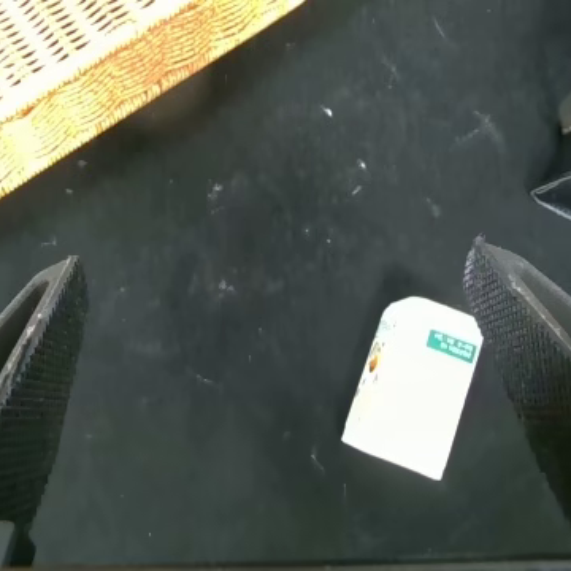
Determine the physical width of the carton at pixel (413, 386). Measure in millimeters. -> Side to side, the width of the carton at pixel (413, 386) is about 52 millimeters.
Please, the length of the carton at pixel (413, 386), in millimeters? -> The length of the carton at pixel (413, 386) is about 78 millimeters.
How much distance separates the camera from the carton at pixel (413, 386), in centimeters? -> The depth of the carton at pixel (413, 386) is 24.0 centimeters.
